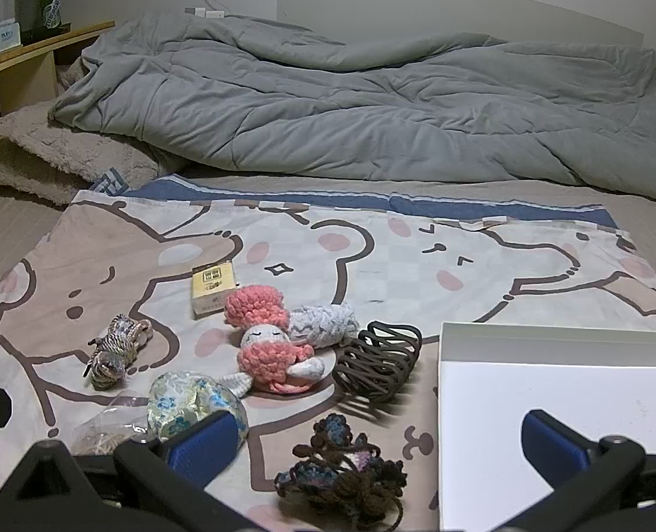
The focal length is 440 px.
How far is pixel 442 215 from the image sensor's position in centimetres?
65.4

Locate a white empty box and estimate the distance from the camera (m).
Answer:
[582, 391], 0.345 m

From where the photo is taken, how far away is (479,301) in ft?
1.574

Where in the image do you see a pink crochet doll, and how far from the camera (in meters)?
(270, 347), 0.385 meters

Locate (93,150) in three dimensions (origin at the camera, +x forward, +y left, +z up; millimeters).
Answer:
(760, 465, 233)

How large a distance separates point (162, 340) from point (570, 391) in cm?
42.3

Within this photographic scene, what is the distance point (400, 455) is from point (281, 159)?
602 mm

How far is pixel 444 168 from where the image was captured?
2.504 feet

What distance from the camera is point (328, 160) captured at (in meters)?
0.789

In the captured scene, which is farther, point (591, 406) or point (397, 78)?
point (397, 78)

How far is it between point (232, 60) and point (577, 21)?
0.922 meters

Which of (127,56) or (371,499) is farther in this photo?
(127,56)

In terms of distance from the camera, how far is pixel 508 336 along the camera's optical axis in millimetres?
370

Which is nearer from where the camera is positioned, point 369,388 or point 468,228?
point 369,388

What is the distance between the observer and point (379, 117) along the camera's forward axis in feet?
2.650

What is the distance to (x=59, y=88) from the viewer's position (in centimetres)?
100.7

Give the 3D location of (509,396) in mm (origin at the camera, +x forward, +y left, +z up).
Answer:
(351, -159, -114)

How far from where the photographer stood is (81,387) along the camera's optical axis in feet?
1.327

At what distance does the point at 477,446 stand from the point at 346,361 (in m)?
0.132
